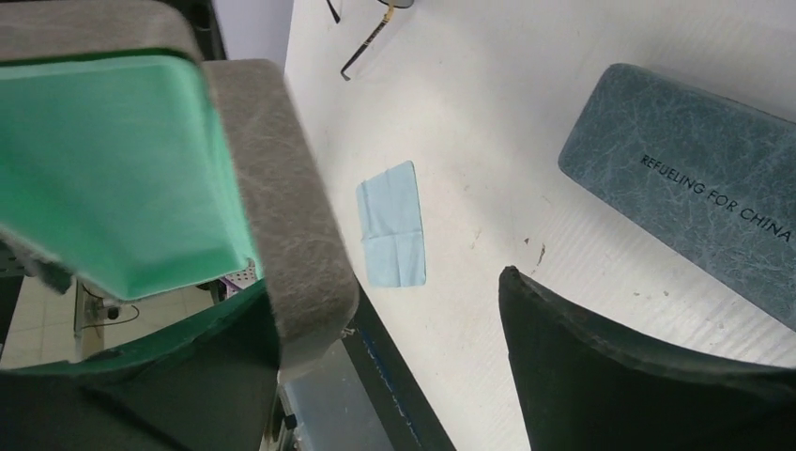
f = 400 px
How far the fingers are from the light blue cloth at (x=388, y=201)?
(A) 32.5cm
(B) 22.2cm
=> A
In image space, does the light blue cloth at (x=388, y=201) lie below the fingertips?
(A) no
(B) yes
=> A
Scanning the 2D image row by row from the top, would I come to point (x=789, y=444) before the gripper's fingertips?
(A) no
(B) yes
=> A
